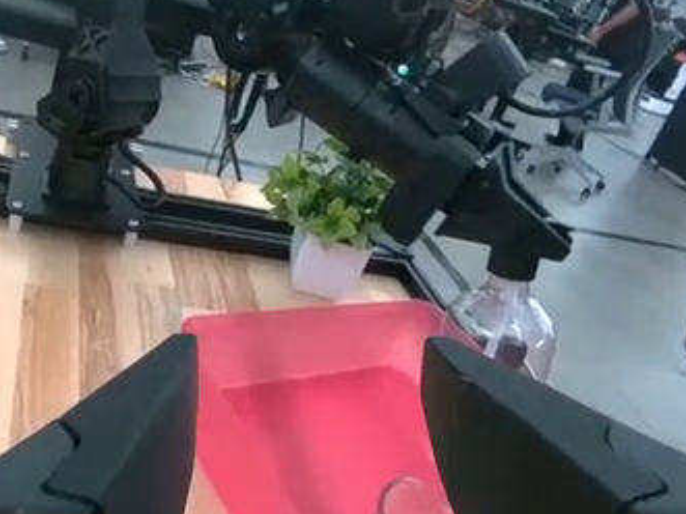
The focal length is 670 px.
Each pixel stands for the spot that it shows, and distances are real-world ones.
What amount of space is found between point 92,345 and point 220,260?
0.207 metres

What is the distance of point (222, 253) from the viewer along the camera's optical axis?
0.702 m

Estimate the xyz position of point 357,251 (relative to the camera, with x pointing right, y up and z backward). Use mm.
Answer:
(12, 5, -663)

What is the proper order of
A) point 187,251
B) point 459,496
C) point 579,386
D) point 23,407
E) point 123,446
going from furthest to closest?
point 579,386 > point 187,251 > point 23,407 > point 459,496 > point 123,446

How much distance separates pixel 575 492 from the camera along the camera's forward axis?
0.070 metres

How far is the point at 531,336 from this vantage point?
0.444 meters

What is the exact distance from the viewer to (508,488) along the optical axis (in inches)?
3.27

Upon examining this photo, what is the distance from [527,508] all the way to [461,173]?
355 mm

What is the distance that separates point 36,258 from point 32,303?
68 mm

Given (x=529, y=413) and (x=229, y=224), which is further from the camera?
(x=229, y=224)

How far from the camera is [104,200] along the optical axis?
2.125ft

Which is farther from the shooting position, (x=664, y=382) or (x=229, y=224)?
(x=664, y=382)

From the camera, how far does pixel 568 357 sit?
2817mm

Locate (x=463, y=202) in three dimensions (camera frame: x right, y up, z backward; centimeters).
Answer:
(7.2, 3.4, -43.3)

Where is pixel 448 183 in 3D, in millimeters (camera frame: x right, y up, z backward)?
(62, 45, -423)

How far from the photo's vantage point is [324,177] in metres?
0.639

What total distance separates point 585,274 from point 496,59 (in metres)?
3.456

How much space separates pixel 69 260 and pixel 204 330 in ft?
0.648

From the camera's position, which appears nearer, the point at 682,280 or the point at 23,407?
the point at 23,407

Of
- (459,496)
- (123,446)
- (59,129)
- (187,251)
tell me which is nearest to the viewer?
(123,446)

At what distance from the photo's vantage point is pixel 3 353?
0.465m

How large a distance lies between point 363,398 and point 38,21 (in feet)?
2.645

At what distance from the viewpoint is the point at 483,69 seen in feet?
1.384
